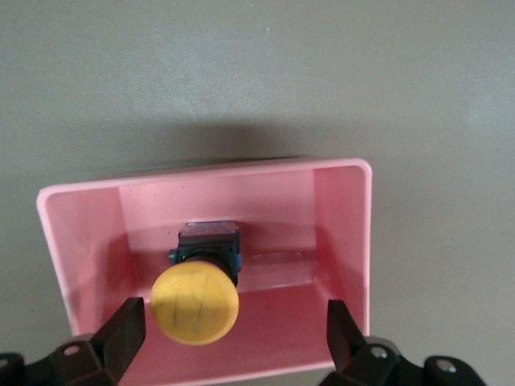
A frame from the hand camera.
Laterally, the pink tray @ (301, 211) lies away from the gripper tips by 4 centimetres right.
To line the gripper up with the yellow cap, it should move 2 centimetres left and 2 centimetres up.
The approach-axis offset between the TCP and the pink tray is 6 centimetres.
